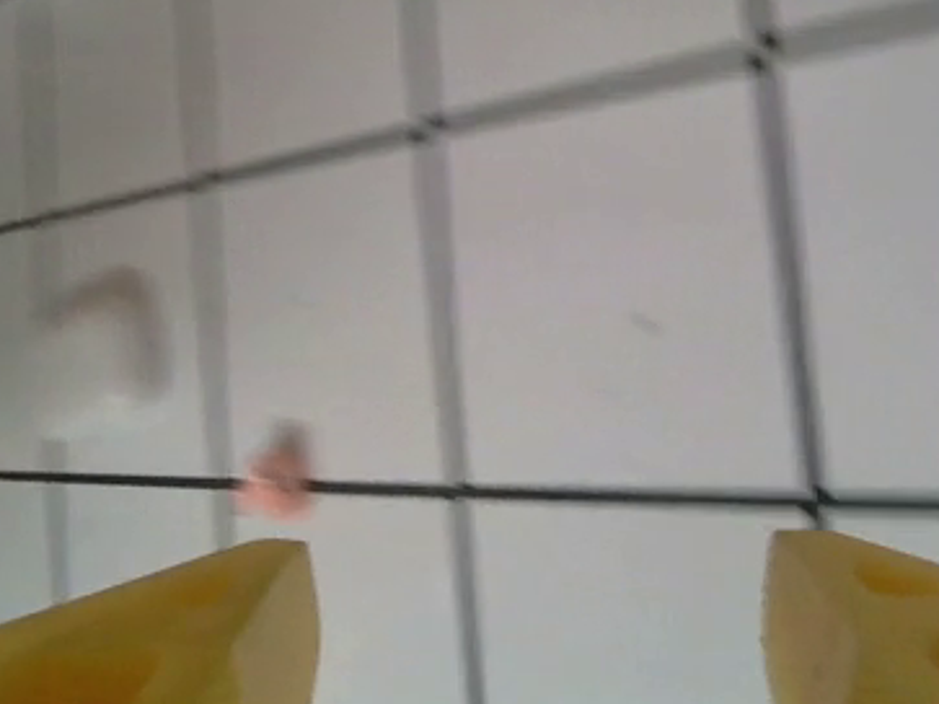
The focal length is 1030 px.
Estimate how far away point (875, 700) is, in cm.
6.4
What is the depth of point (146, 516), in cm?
35.8
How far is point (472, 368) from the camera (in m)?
0.277
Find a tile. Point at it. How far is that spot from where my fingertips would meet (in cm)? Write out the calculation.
Where the fingertips would meet: at (539, 587), depth ≈ 9.3 cm
Tile: at (611, 244), depth ≈ 25.4 cm
Ahead = object depth − fingertip depth = 25.4 − 9.3 = 16.1 cm
Right of the fingertips ≈ 2.1 cm
Down from the fingertips ≈ -2.6 cm
Straight-line distance = √(ahead² + right² + down²) = √(16.1² + 2.1² + (-2.6)²) = 16.4 cm
